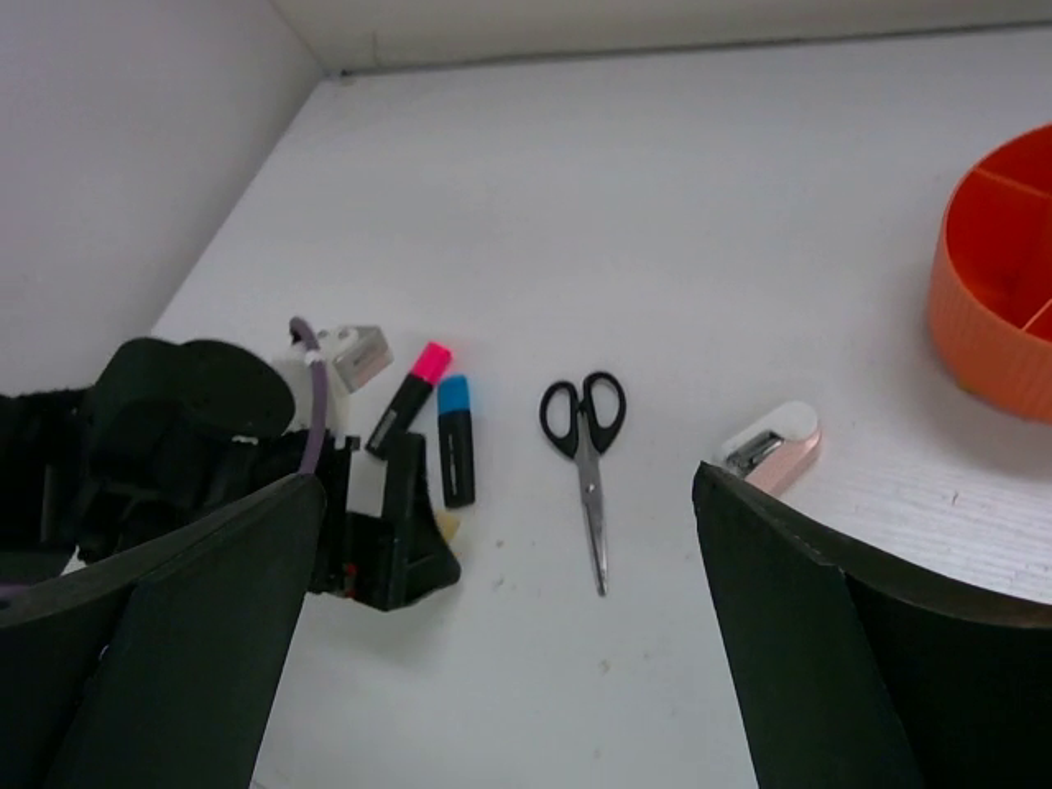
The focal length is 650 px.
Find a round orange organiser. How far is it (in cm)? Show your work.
Location: (992, 275)
Opposite edges: (990, 155), (990, 401)
Span in pixels = 401 - 155 = 246 px
Actual span: about 13.2 cm
Distance from the camera = focal length * actual span / span in pixels = 650 * 13.2 / 246 = 34.9 cm
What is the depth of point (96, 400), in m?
0.265
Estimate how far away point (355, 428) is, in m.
0.548
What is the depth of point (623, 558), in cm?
41.2
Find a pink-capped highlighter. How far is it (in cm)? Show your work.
Location: (436, 357)
Opposite edges: (374, 455), (442, 346)
Span in pixels = sqrt((442 - 374)^2 + (455 - 346)^2) = 128 px
Actual span: about 10.3 cm
Distance from the camera = focal length * actual span / span in pixels = 650 * 10.3 / 128 = 52.3 cm
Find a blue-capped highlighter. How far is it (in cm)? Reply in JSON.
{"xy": [454, 401], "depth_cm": 50.3}
